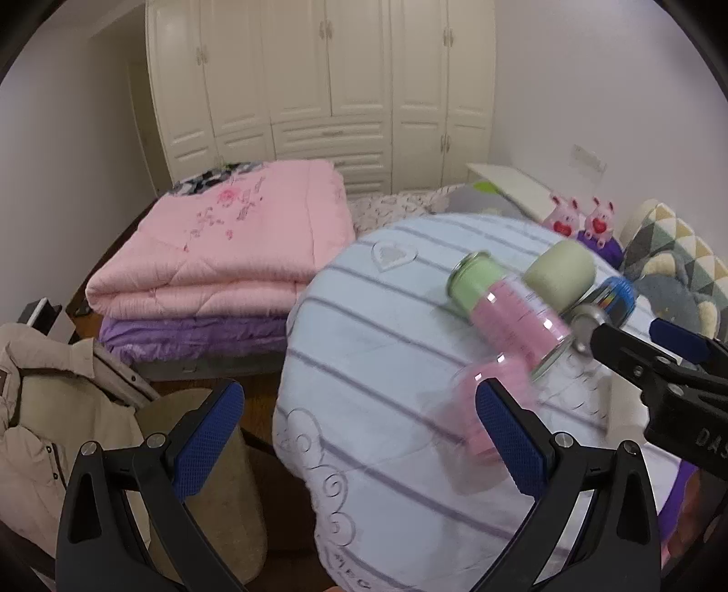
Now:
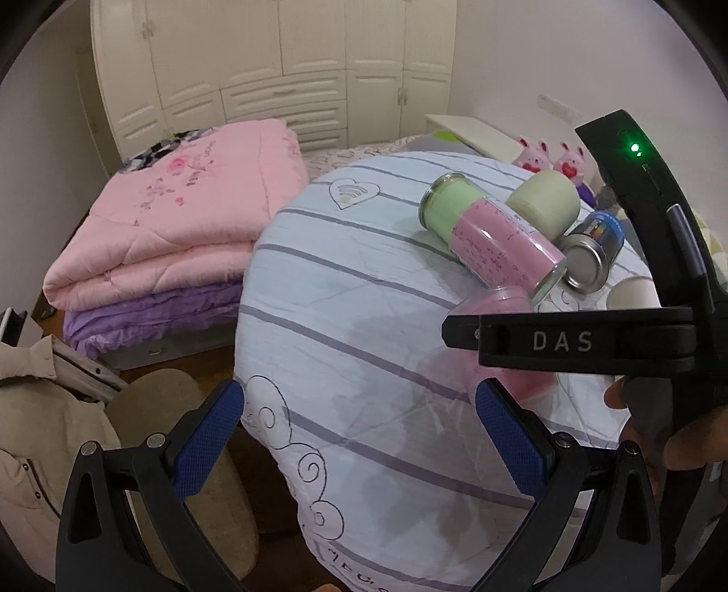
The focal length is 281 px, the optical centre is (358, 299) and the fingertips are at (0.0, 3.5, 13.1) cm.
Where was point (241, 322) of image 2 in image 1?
[288, 362]
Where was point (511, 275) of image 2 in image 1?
[518, 348]
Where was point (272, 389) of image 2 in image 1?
[311, 421]
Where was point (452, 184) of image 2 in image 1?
[477, 263]
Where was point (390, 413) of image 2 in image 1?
[403, 449]
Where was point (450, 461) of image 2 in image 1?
[449, 493]
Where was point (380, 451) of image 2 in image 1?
[392, 479]
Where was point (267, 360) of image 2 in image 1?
[307, 396]
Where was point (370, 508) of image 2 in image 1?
[378, 521]
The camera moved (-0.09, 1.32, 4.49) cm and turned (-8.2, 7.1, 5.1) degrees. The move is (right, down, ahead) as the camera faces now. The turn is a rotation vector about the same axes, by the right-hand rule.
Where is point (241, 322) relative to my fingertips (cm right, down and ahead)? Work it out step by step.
Same point in image 1: (288, 362)
Lens distortion: too large to triangulate
Estimated depth ≈ 21.7 cm
Right of the camera ≈ -9.7 cm
Down from the camera ≈ 1.9 cm
From the fingertips = (right, down, depth) − fingertips = (-9.7, 1.9, 21.7) − (0.0, 3.5, 13.1) = (-9.7, -1.6, 8.6) cm
Is that point where the fingertips would close? no
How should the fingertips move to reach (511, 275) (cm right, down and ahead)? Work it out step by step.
Same point in image 1: (518, 348)
Lens distortion: too large to triangulate
Estimated depth ≈ 18.4 cm
Right of the camera ≈ 11.3 cm
Down from the camera ≈ -1.8 cm
From the fingertips = (right, down, depth) − fingertips = (11.3, -1.8, 18.4) − (0.0, 3.5, 13.1) = (11.3, -5.3, 5.3) cm
Is that point where the fingertips would close? no
